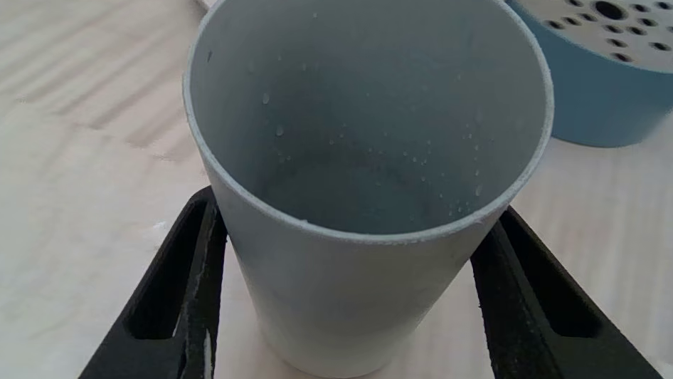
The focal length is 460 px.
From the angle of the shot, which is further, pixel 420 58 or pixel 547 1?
pixel 547 1

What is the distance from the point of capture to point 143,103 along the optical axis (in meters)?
0.26

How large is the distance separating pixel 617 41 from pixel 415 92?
18.6 cm

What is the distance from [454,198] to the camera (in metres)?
0.14

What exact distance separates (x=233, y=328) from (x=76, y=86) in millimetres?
175

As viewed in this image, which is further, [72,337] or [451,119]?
[72,337]

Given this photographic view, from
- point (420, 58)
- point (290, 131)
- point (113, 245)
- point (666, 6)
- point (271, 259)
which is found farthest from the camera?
point (666, 6)

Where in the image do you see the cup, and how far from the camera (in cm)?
(343, 298), 10.0 cm

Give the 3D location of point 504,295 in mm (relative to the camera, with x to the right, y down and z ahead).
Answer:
(36, 22, 100)

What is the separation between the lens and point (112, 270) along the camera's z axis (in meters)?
0.19

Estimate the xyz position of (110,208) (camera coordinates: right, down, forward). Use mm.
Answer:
(-108, 9, 213)

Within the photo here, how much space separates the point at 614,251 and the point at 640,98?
0.08 m

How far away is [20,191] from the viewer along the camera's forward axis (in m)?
0.21

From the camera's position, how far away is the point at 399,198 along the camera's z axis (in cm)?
16.4

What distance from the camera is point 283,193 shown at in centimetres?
17.1

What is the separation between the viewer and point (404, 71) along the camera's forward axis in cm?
13.6

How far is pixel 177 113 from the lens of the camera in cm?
25.7

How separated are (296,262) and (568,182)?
8.89 inches
